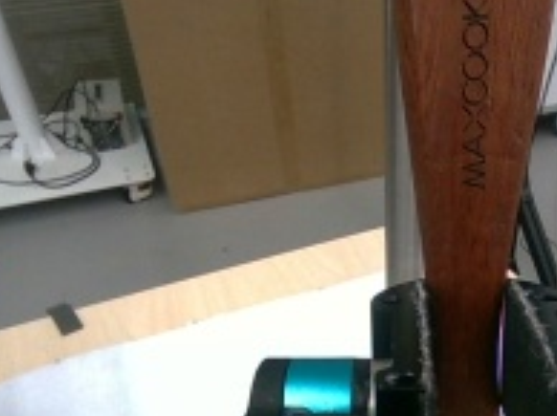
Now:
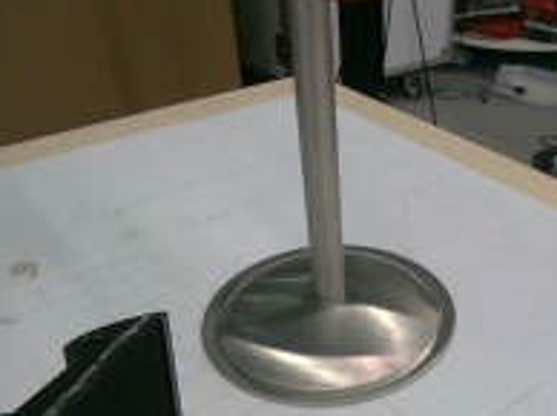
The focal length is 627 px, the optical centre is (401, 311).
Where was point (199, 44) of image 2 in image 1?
[355, 77]
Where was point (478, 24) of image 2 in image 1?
out of view
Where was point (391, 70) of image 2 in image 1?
[545, 108]
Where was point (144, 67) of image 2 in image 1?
[301, 97]
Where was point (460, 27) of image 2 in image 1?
out of view
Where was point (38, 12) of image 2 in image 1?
[214, 45]
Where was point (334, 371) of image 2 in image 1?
out of view
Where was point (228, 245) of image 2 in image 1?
out of view
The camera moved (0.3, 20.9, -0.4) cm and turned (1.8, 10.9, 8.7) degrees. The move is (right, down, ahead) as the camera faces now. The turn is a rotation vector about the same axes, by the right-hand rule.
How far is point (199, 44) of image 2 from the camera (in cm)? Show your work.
In image 1: (355, 77)
Lens distortion: small
Without the rotation = (355, 77) rotated by (-1.8, -10.9, -8.7) degrees = (199, 110)
Parallax in y = 110 - 44 = 66 px
Pixels from centre = 110 - 311 = -201 px
Depth = (focal length * move down - pixels from centre * move ahead) / parallax = (627 * 20.9 - (-201) * (-0.4)) / 66 = (13104.3 - 80.4) / 66 = 13023.9 / 66 = 197.3 cm
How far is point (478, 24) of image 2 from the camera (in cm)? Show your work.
In image 1: out of view, so can't triangulate
Depth: about 278.0 cm
